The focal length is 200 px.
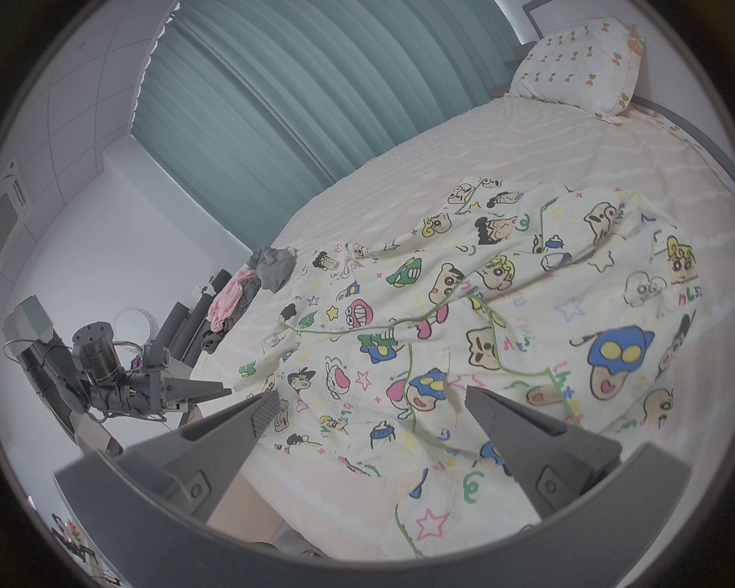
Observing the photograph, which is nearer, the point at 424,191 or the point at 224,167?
the point at 424,191

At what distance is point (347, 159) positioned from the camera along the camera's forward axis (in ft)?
4.409

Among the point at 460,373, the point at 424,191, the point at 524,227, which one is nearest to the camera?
the point at 460,373

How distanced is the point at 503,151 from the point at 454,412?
0.473 m

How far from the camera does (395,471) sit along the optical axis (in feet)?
0.418

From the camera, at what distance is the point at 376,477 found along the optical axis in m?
0.133

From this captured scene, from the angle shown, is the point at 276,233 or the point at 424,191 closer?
the point at 424,191

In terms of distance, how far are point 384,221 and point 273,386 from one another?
1.267ft

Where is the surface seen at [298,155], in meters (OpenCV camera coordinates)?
(-0.564, -1.124, 1.366)

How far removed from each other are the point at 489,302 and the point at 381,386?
0.132m

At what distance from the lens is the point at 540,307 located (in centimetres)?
13.1

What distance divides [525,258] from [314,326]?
29.1 centimetres

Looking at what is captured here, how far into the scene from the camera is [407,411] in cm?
15.7

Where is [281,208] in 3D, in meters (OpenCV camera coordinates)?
(-0.871, -0.873, 1.836)

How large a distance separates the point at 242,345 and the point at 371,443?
511 mm

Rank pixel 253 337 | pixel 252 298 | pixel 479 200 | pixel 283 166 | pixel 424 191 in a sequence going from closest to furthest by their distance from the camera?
pixel 479 200, pixel 424 191, pixel 253 337, pixel 252 298, pixel 283 166

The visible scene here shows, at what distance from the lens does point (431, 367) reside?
0.564 ft

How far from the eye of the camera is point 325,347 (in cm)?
26.1

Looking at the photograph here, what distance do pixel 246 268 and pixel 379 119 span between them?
125.8 cm

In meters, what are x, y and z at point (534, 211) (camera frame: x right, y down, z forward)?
(0.187, -0.092, 0.171)

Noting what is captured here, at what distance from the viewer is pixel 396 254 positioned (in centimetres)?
28.2

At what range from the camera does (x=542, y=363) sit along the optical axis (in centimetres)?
10.8

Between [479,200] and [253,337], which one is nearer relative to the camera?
[479,200]
